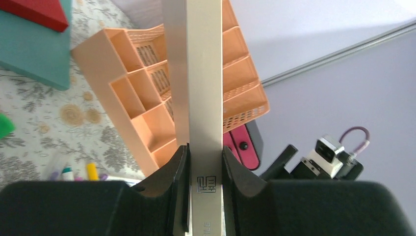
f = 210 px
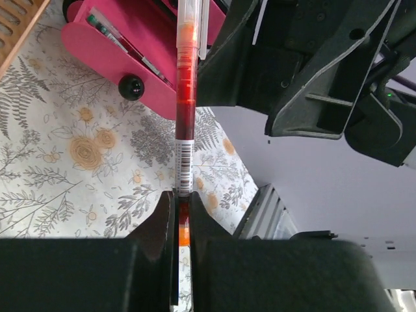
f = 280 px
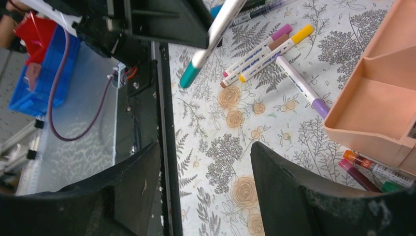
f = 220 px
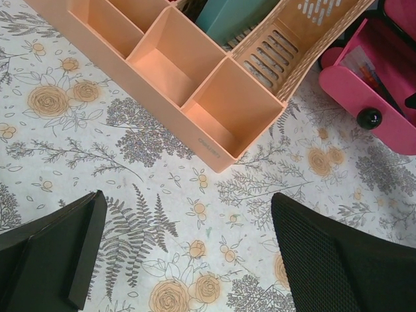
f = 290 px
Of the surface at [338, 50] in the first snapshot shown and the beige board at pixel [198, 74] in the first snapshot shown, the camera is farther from the surface at [338, 50] in the first snapshot shown.
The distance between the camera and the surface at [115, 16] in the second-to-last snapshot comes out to 20.6 centimetres.
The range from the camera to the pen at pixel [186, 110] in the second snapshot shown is 13.3 centimetres.
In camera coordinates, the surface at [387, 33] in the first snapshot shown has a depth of 88.8 centimetres.
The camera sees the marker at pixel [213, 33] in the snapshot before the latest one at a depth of 17.8 centimetres.
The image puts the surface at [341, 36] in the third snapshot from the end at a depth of 16.7 centimetres.
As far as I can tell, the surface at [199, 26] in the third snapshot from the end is 13.0 centimetres from the camera.
